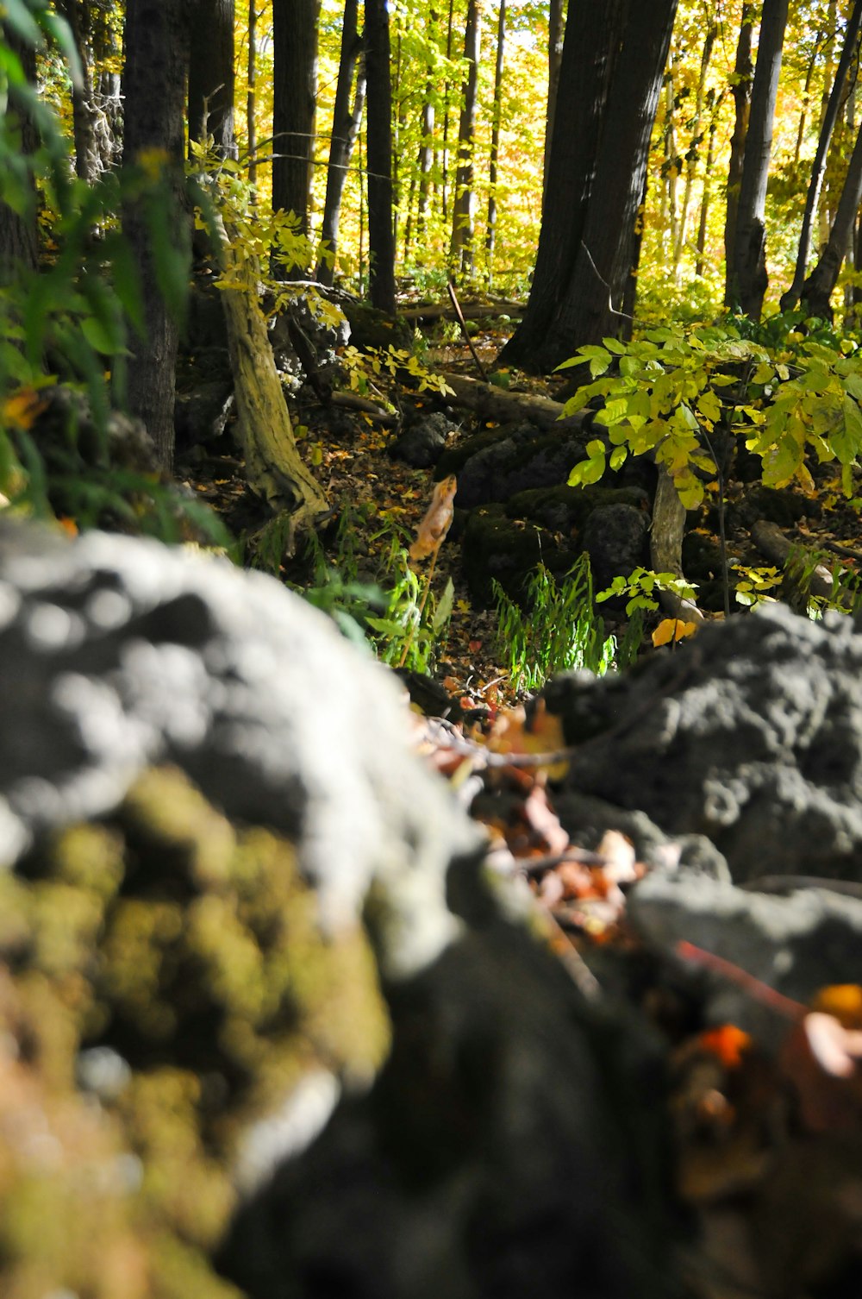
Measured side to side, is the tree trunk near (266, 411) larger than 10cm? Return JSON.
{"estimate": true}
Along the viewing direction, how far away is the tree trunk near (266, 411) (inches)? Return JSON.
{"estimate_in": 152.2}
